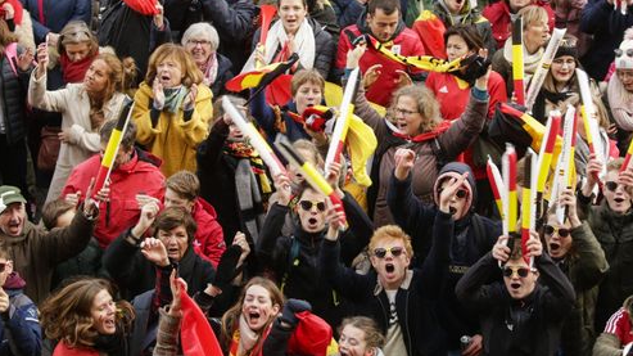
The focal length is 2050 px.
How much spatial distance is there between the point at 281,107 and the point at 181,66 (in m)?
0.74

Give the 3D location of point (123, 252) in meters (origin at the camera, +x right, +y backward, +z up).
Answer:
(-1.18, -12.59, -0.46)

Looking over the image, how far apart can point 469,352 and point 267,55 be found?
316cm

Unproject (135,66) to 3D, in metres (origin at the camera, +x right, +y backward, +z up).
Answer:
(-1.29, -14.60, 0.79)

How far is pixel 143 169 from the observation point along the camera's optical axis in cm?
1334

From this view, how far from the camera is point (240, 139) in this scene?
1362 cm

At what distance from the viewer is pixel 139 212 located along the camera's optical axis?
13.2 meters

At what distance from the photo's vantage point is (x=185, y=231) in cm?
1251

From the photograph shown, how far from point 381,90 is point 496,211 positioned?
1264 mm

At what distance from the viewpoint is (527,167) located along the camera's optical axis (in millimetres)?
12831

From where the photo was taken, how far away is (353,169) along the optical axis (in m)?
13.3

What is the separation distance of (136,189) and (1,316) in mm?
1589

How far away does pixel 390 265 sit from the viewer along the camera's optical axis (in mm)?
12183

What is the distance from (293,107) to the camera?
13948mm

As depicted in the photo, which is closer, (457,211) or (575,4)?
(457,211)

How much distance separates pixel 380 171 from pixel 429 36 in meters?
1.67

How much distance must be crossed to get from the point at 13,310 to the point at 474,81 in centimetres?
369

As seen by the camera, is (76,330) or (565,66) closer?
(76,330)

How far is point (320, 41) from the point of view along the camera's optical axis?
48.2ft

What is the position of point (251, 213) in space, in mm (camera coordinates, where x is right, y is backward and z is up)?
(-434, -13591, -238)

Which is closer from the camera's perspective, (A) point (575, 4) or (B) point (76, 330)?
(B) point (76, 330)
